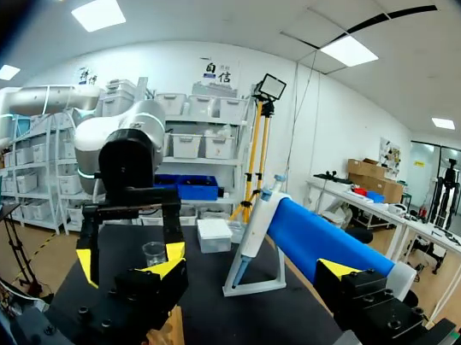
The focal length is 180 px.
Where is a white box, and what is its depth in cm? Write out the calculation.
Position in the image: (213, 230)
Edge pixels: (197, 236), (232, 234)
Apparent size = √((232 - 197)² + (236 - 234)²) = 35 px
Real size ≈ 11.1 cm
Distance from the camera = focal length · real size / apparent size = 180 · 11.1 / 35 = 57.1 cm
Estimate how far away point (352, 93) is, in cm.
267.7
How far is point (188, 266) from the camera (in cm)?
48.2
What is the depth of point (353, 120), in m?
2.835
